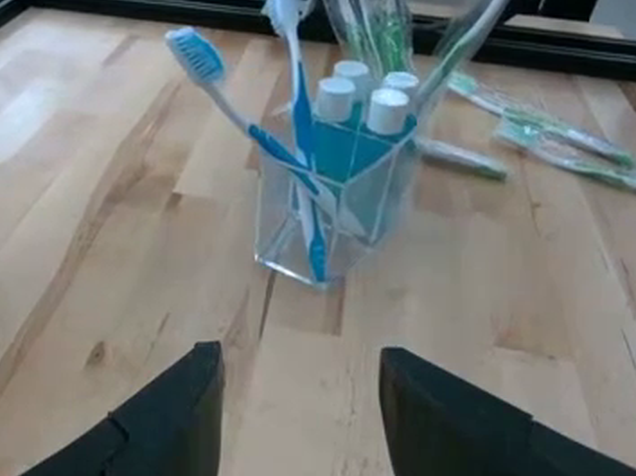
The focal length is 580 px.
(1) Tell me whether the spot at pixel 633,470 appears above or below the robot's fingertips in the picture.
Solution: Below.
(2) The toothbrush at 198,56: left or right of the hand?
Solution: Left.
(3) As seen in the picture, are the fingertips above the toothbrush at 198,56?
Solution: No.
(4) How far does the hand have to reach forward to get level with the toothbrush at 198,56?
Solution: 19.6 cm.
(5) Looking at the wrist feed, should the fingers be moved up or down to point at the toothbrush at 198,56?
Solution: Up.
